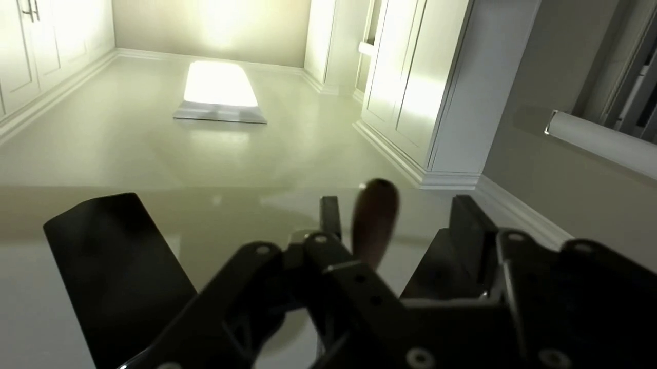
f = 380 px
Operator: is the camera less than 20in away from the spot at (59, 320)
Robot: nope
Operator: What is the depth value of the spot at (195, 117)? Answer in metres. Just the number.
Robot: 2.255
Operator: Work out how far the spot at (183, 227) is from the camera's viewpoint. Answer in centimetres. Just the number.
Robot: 120.1
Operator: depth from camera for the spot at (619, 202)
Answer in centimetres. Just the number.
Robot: 128.7
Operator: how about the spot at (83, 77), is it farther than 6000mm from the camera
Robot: nope
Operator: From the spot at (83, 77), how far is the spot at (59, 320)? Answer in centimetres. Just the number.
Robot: 243.1
